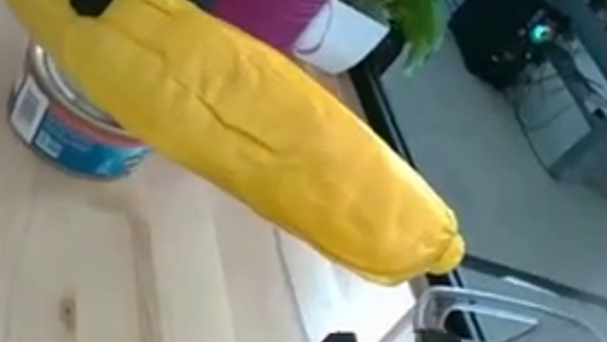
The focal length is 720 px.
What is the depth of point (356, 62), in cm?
66.2
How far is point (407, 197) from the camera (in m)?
0.174
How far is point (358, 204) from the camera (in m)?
0.168
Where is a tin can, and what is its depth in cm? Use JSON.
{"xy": [65, 129], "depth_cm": 36.4}
